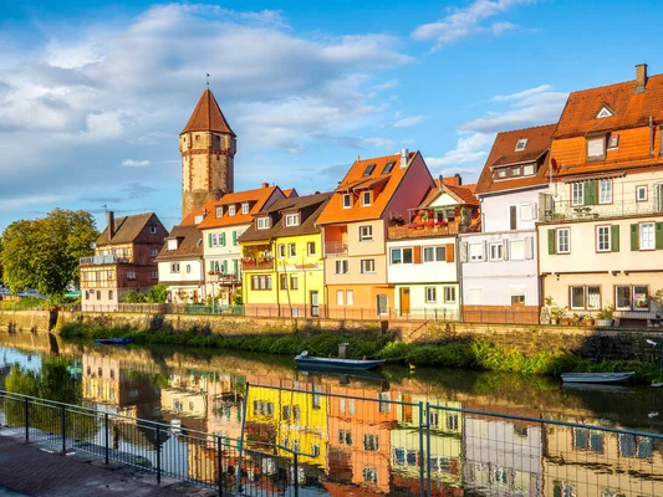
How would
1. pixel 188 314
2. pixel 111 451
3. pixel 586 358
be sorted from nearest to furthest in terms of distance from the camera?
pixel 111 451 < pixel 586 358 < pixel 188 314

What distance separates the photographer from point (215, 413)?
92.2 feet

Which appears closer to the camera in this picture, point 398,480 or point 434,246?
point 398,480

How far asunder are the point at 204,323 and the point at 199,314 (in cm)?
150

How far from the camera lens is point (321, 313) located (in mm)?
51033

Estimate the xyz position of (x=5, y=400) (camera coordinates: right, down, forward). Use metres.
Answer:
(-13.11, 6.13, 27.44)

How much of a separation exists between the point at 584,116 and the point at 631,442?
24635 millimetres

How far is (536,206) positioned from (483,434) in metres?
21.4

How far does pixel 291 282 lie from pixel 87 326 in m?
26.7

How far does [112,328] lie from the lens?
66.4m

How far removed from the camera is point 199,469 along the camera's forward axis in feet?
53.3

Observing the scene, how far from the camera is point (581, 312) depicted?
38.0 metres

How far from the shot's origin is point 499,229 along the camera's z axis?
43096 millimetres

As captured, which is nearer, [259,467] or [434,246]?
[259,467]

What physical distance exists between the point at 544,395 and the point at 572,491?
536 inches

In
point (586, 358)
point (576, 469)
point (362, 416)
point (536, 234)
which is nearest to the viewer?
point (576, 469)

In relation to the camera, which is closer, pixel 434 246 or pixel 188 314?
pixel 434 246

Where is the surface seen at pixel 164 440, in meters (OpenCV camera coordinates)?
(-5.44, 6.27, 22.25)

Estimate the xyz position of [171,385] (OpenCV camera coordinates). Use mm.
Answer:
(-8512, 7291, 36148)

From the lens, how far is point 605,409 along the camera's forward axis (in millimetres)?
26268

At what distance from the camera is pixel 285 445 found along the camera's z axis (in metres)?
21.7

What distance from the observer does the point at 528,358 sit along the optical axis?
3607 cm

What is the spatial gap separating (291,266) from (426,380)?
22.8m
